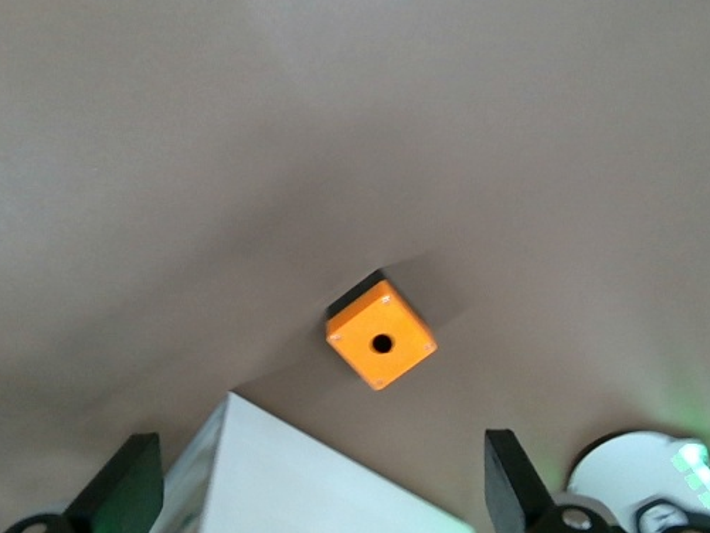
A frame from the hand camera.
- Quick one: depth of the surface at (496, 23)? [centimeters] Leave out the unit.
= 47.3
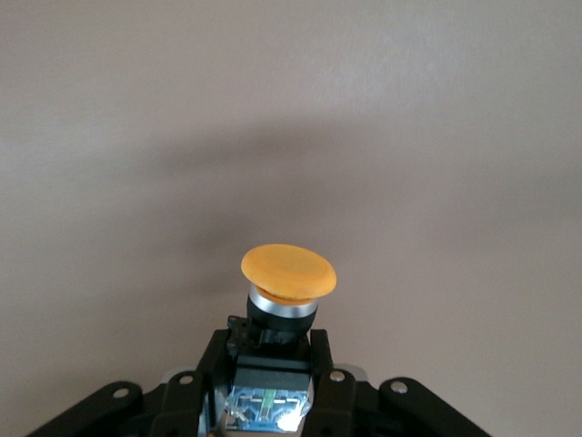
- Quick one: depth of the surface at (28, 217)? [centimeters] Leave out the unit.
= 35.0
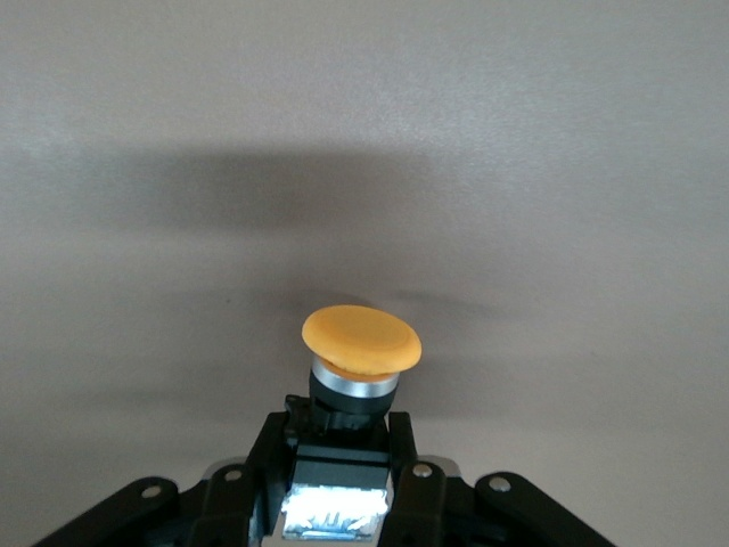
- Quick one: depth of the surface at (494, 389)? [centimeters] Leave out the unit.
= 18.8
